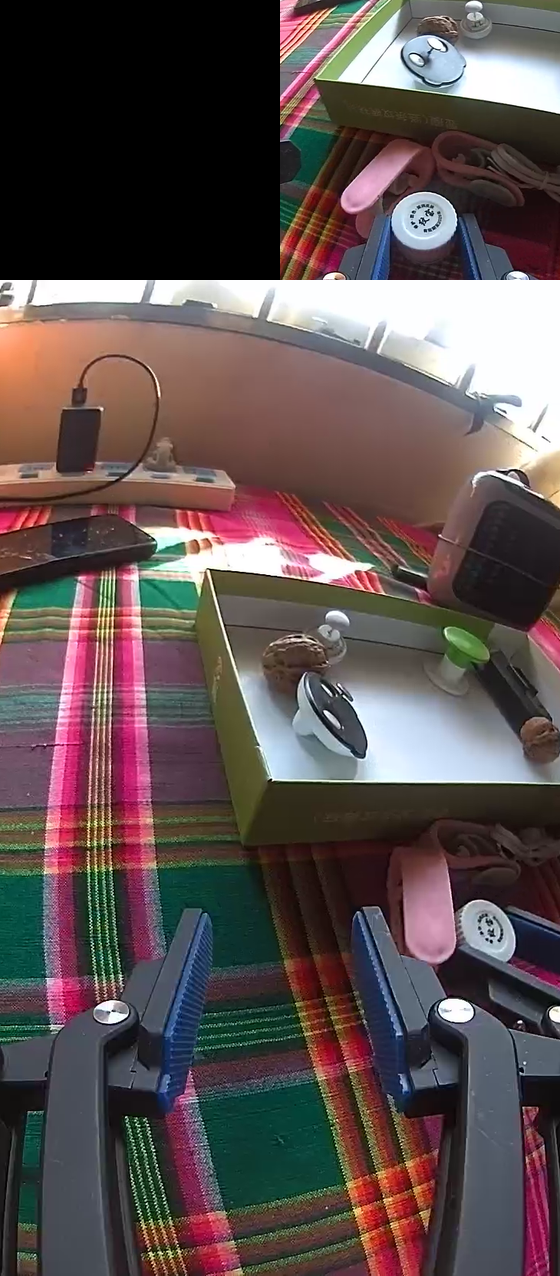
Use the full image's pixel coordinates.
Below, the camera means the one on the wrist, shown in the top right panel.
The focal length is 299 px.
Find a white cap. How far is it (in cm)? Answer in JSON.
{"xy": [424, 223], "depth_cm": 11.5}
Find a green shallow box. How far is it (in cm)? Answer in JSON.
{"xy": [520, 119], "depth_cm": 12.5}
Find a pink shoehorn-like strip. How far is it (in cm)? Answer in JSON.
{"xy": [375, 182], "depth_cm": 12.7}
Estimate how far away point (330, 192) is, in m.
0.152
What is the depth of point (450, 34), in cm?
19.9
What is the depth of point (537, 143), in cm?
13.3
